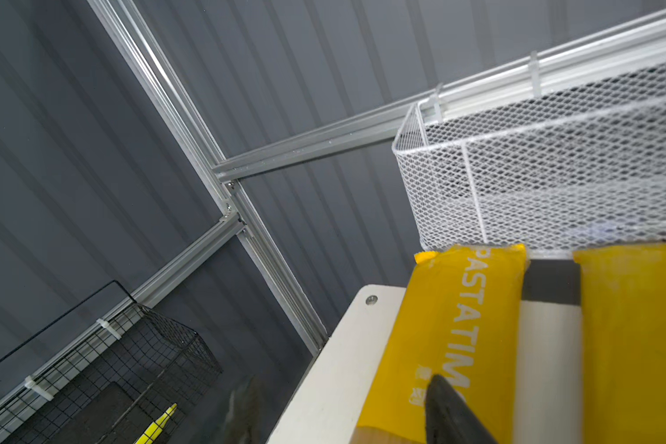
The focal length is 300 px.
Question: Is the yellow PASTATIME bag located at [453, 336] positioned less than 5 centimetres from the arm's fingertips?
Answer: No

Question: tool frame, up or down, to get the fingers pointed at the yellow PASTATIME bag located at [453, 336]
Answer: Down

